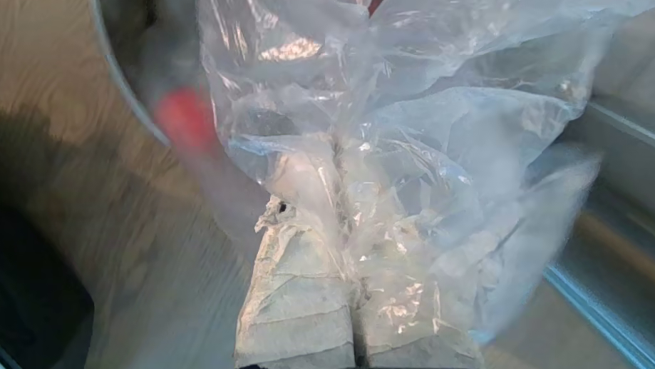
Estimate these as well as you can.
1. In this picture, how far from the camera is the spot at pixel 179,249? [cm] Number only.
61.3
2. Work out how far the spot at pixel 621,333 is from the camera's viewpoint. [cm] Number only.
41.7
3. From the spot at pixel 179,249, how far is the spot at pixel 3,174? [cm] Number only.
24.3
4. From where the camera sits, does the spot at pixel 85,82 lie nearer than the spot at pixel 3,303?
No.
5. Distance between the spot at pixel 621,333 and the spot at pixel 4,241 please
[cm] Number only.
57.5
